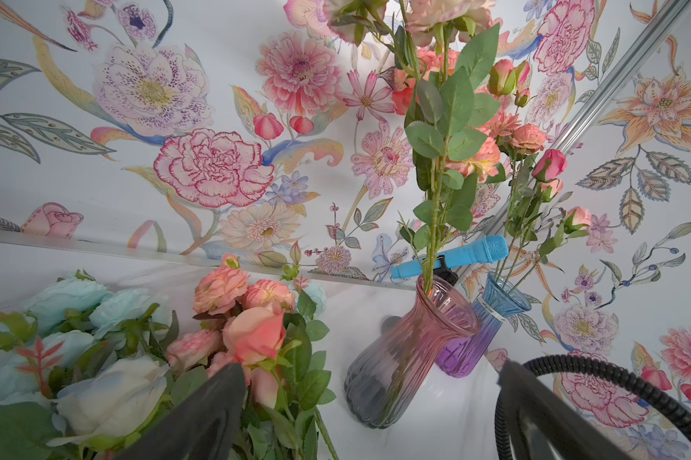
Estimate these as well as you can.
> Distance the end effector must still advance to draw even with the vase at (388,371)?
1: 182 mm
2: 42 mm
3: 379 mm
4: 87 mm
1
> how far to strafe and how far to raise or lower to aim at the stem at (328,439)
1: right 49 mm / down 231 mm
2: left 49 mm / up 231 mm
3: left 49 mm / down 231 mm
4: right 49 mm / up 231 mm
3
> What's the along-axis gap between the gripper tips and the bloom at (150,84)?
1: 310 mm
2: 554 mm
1
> Alignment to the bloom at (150,84), two components please: lateral and vertical.
1: left 279 mm / up 91 mm
2: right 279 mm / down 91 mm
3: left 279 mm / down 91 mm
4: right 279 mm / up 91 mm
1
> How far forward is the blue microphone at (487,250), measured from the fingertips along where the gripper points?
1: 343 mm
2: 214 mm
3: 549 mm
1
> How far should you strafe to line up with the vase at (388,371)?
1: left 21 mm
2: right 21 mm
2
> Find the left/right offset of the blue microphone at (487,250) relative to the tips of the gripper.
1: right 205 mm
2: left 205 mm
1
